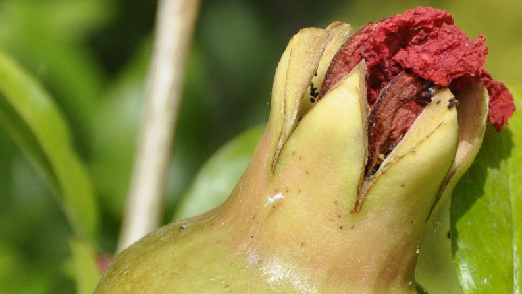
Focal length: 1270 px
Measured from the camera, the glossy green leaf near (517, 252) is 16.6 centimeters away.
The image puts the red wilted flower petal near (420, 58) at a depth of 15.1 centimeters.
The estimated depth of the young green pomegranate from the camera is 14.5 centimeters.
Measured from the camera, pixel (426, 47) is 15.2 centimeters away.
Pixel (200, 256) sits 14.8 centimeters from the camera.
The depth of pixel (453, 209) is 16.5 centimeters.
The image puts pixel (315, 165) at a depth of 14.6 centimeters.
